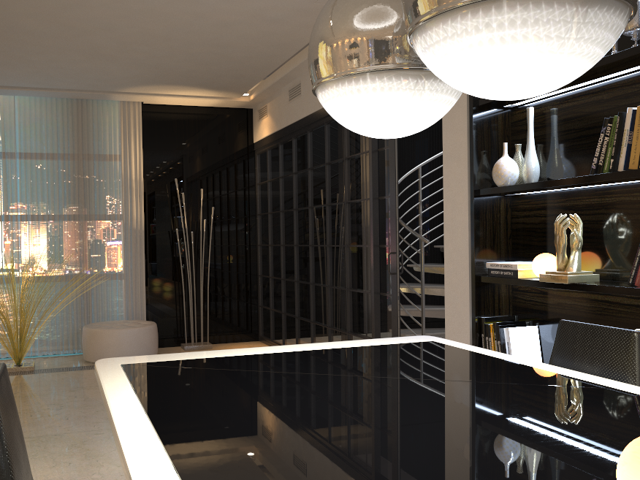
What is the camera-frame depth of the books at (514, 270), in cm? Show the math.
Edge pixels: (487, 269), (532, 269)
True size parallel to the image plane ≈ 23.3 cm
Size in the image = 532 − 487 = 45 px
Focal length ≈ 650 px
Depth = focal length × true size / size in the image = 650 × 23.3 / 45 = 336.6 cm
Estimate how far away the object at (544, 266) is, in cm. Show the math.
Edge pixels: (531, 265), (557, 265)
True size parallel to the image plane ≈ 12.2 cm
Size in the image = 557 − 531 = 26 px
Depth = focal length × true size / size in the image = 650 × 12.2 / 26 = 305.0 cm
